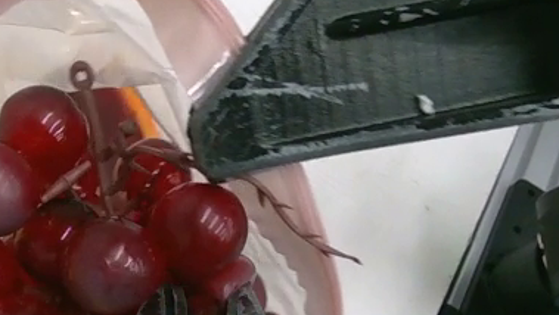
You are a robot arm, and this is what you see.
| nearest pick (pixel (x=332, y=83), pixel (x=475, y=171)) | pixel (x=332, y=83) |
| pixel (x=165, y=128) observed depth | 153 mm |
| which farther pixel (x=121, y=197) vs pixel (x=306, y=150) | pixel (x=121, y=197) |
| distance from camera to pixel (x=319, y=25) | 124 mm |
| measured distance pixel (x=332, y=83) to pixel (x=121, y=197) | 56 mm |
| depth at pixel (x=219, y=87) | 122 mm |
